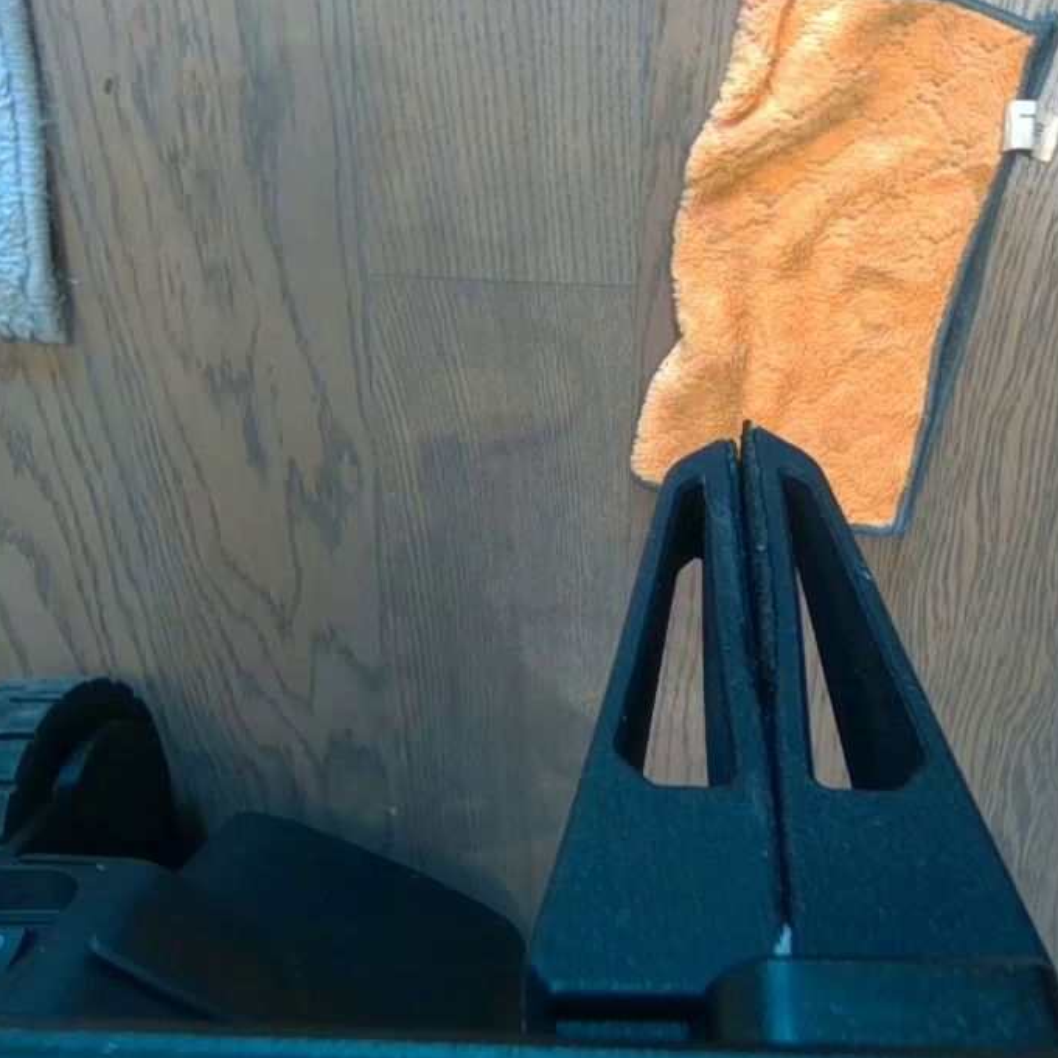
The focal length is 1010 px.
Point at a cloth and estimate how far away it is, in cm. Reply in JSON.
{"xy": [842, 240], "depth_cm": 44.4}
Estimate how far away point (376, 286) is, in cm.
46.7
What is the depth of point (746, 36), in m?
0.417
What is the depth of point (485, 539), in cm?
51.1
